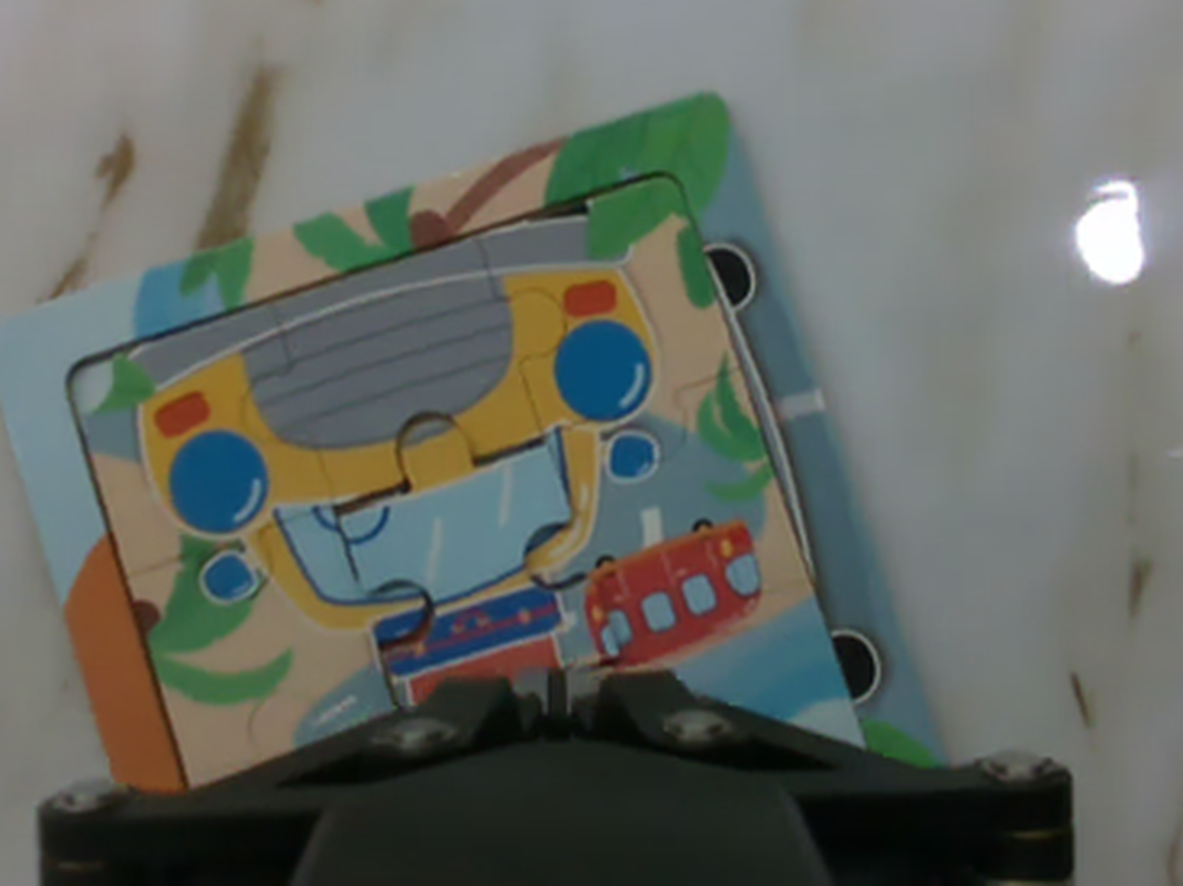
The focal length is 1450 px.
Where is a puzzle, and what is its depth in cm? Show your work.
Location: (439, 417)
Endpoints: (81, 660), (824, 423)
Span in pixels = √((824 - 81)² + (660 - 423)²) = 780 px
Physical span ≈ 14.5 cm
Distance from the camera = focal length × physical span / span in pixels = 1450 × 14.5 / 780 = 27.0 cm
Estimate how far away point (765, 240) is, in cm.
27.7
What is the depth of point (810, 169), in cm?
28.1
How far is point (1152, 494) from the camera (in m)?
0.278
